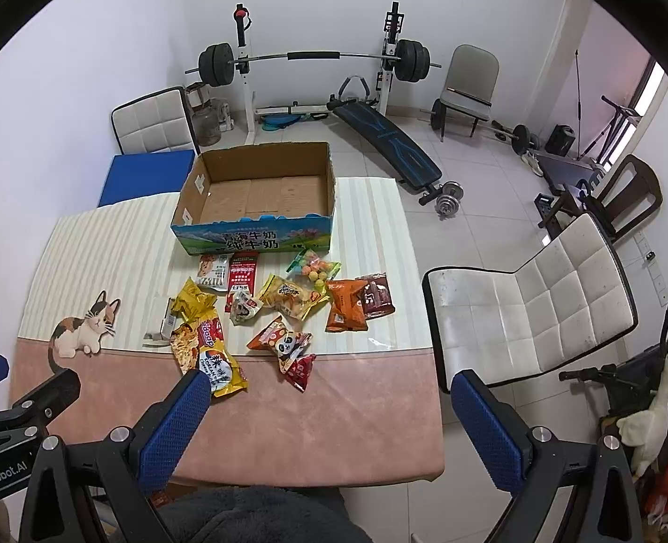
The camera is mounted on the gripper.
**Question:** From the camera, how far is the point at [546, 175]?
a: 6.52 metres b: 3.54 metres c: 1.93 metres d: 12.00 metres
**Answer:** c: 1.93 metres

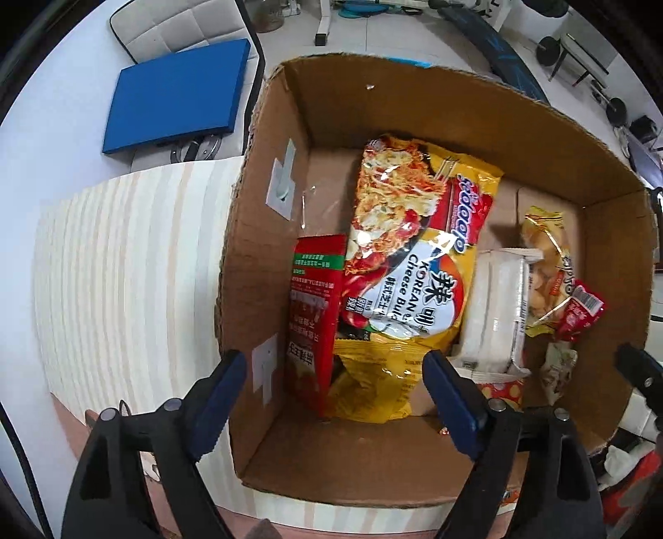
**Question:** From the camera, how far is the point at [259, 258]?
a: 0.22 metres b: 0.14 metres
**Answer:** b: 0.14 metres

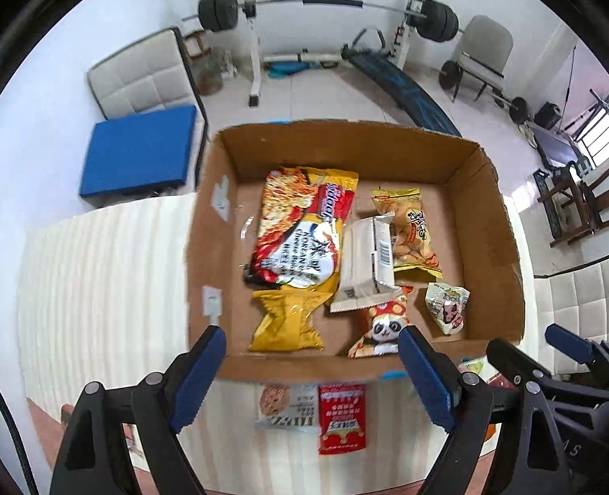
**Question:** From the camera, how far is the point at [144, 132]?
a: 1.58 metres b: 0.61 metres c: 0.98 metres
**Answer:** b: 0.61 metres

